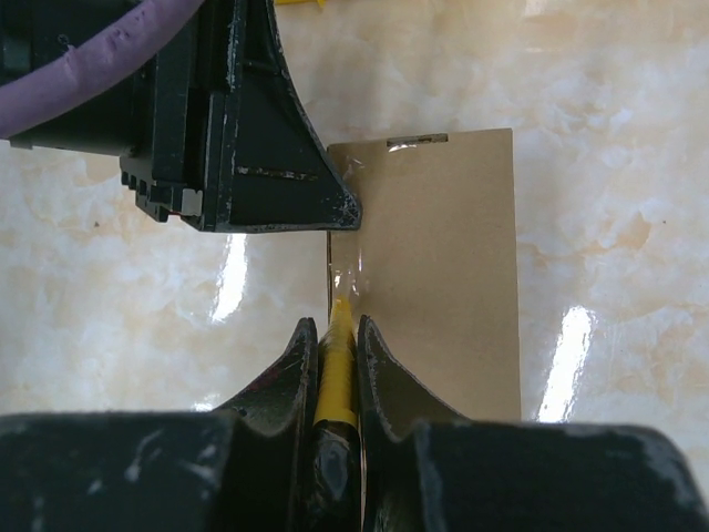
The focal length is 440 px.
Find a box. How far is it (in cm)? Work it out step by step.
Position in the image: (427, 266)
Endpoints: (329, 281), (516, 275)
Size in pixels = √((516 − 329)² + (281 − 275)²) = 187 px
Physical size ≈ 9.1 cm
Depth = focal length × physical size / size in pixels = 440 × 9.1 / 187 = 21.4 cm
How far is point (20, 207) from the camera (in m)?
0.32
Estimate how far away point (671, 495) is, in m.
0.04
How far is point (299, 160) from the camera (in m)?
0.19
